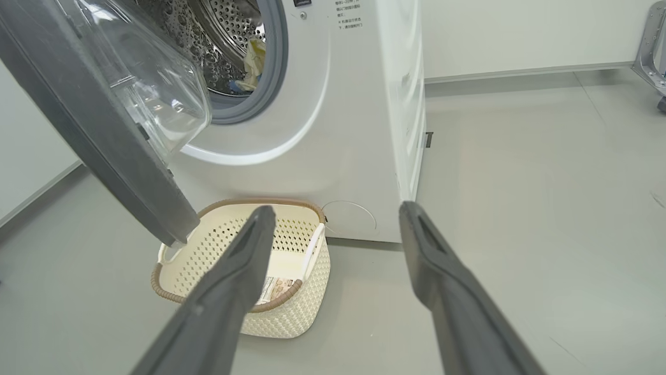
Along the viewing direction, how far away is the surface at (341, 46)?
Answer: 368 mm
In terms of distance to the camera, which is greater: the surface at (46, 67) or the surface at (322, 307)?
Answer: the surface at (322, 307)
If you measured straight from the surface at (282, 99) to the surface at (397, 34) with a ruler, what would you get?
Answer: 189 mm
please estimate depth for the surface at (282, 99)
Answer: 470 mm
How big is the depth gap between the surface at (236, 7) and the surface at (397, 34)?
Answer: 264 mm
